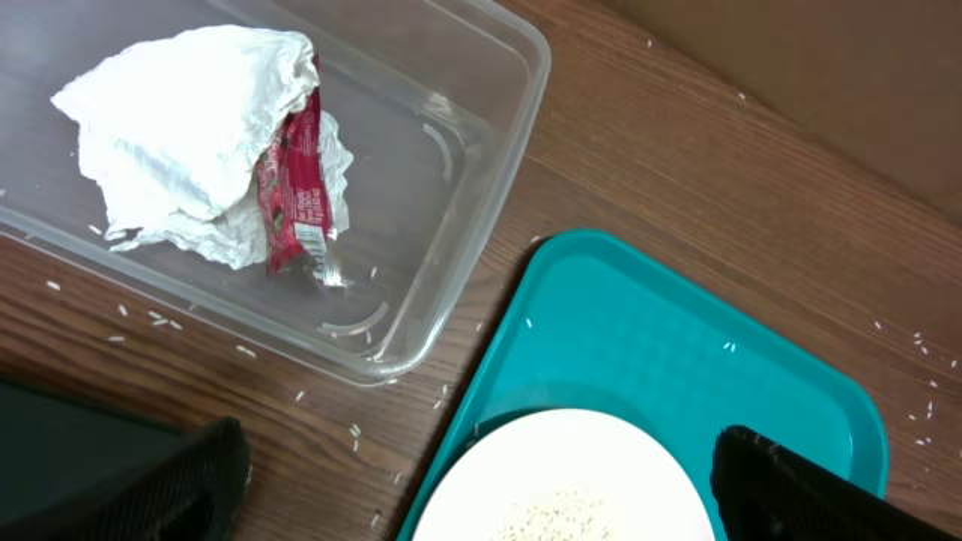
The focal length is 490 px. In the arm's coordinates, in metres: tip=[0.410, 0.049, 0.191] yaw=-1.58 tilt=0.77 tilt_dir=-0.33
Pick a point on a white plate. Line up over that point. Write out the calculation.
White plate: at (565, 459)
Spot straight below the gripper: (379, 417)
Offset right in the image ≈ 0.108 m
Offset up in the image ≈ -0.023 m
Image right, in the arm's axes = (cos(yaw), sin(yaw)) = (cos(-1.58), sin(-1.58)) = (-0.009, -1.000)
Image up, in the arm's axes = (-sin(yaw), cos(yaw)) = (1.000, -0.009)
Move = offset right · image right + offset up · image up = 0.108 · (-0.009, -1.000) + (-0.023) · (1.000, -0.009) = (-0.024, -0.108) m
New position = tip + move = (0.410, 0.049) + (-0.024, -0.108) = (0.386, -0.059) m
Length of the move = √((-0.024)² + (-0.108)²) = 0.111 m
Lined up already (within 0.02 m)? 0.111 ≥ 0.02, so no
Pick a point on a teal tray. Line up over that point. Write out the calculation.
Teal tray: at (620, 352)
Spot straight below the gripper: (379, 417)
Offset right in the image ≈ 0.155 m
Offset up in the image ≈ 0.041 m
Image right, in the arm's axes = (cos(yaw), sin(yaw)) = (cos(-1.58), sin(-1.58)) = (-0.009, -1.000)
Image up, in the arm's axes = (-sin(yaw), cos(yaw)) = (1.000, -0.009)
Move = offset right · image right + offset up · image up = 0.155 · (-0.009, -1.000) + 0.041 · (1.000, -0.009) = (0.040, -0.155) m
New position = tip + move = (0.410, 0.049) + (0.040, -0.155) = (0.450, -0.106) m
Length of the move = √(0.040² + (-0.155)²) = 0.160 m
Lined up already (within 0.02 m)? 0.160 ≥ 0.02, so no
